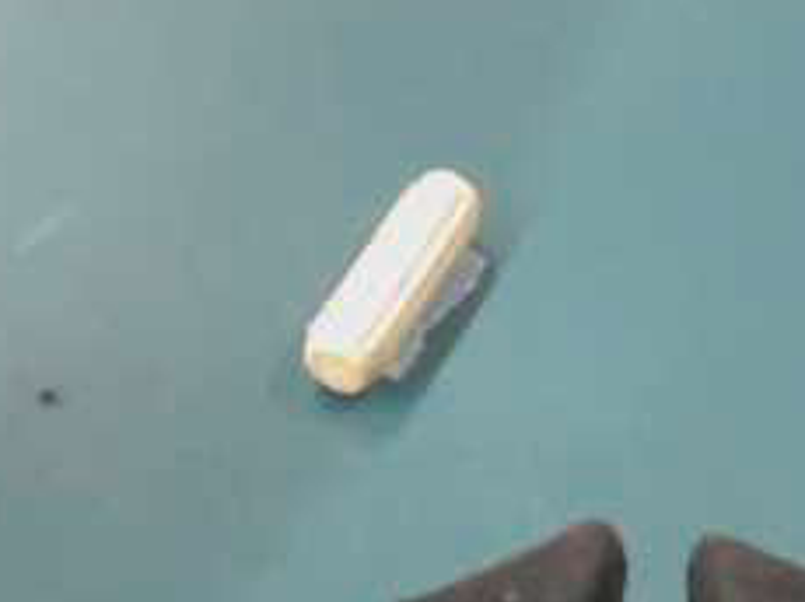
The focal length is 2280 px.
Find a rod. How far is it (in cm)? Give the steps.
Position in the image: (397, 285)
Endpoints: (357, 255), (446, 322)
Apparent span = √((446 − 357)² + (322 − 255)²) = 111 px
Physical span ≈ 1.1 cm
Distance = focal length × physical span / apparent span = 2280 × 1.1 / 111 = 22.6 cm
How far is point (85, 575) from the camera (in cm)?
19.9
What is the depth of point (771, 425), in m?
0.221
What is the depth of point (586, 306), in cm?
22.3
